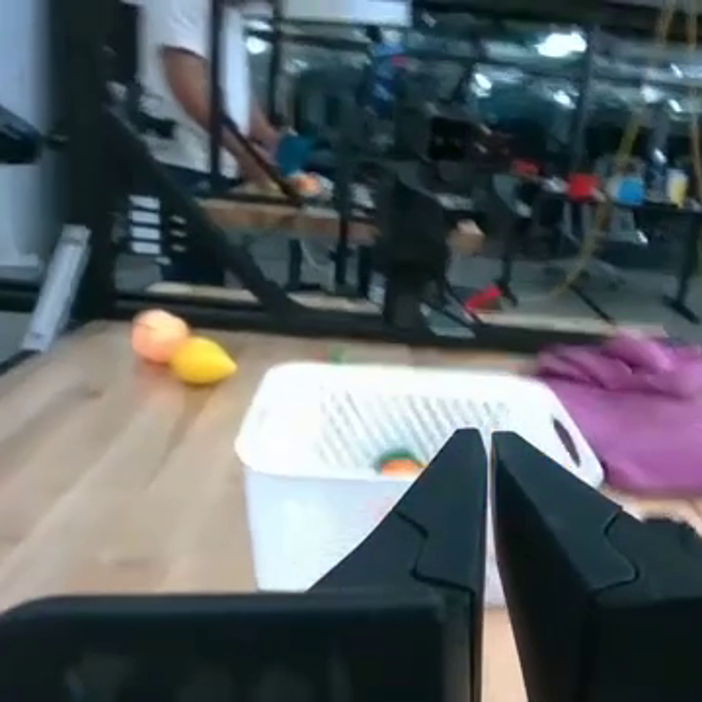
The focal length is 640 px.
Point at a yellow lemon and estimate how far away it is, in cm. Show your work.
Position in the image: (203, 363)
Edge pixels: (183, 346), (219, 381)
Size in pixels = √((219 - 183)² + (381 - 346)²) = 50 px
Real size ≈ 4.7 cm
Distance = focal length × real size / size in pixels = 640 × 4.7 / 50 = 60.2 cm
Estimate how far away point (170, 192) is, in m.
0.71
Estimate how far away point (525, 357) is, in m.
0.79
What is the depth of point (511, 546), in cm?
9.2
